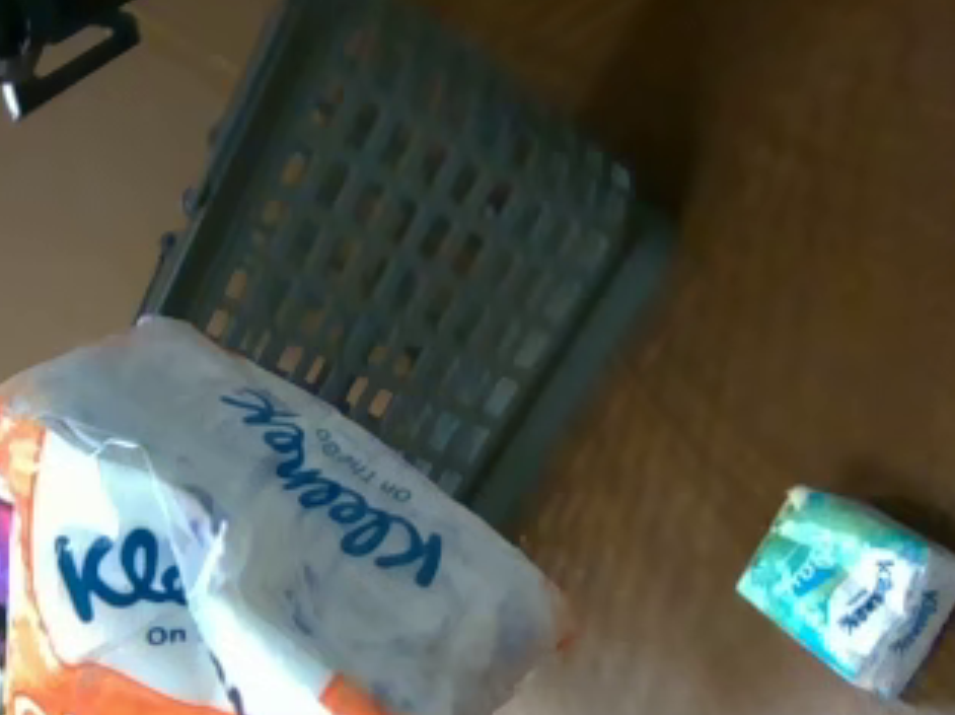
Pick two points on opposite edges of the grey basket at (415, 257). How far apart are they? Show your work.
Actual span ≈ 28.3 cm
Edges: (233, 112), (615, 345)
Span in pixels = √((615 - 233)² + (345 - 112)²) = 447 px
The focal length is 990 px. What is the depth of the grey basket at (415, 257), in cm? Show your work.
Distance from the camera = focal length · actual span / span in pixels = 990 · 28.3 / 447 = 62.7 cm
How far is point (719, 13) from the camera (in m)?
0.714
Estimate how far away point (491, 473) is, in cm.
67.1
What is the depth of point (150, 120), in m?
1.034
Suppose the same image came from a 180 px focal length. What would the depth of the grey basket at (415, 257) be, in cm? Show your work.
Distance from the camera = focal length · actual span / span in pixels = 180 · 28.3 / 447 = 11.4 cm
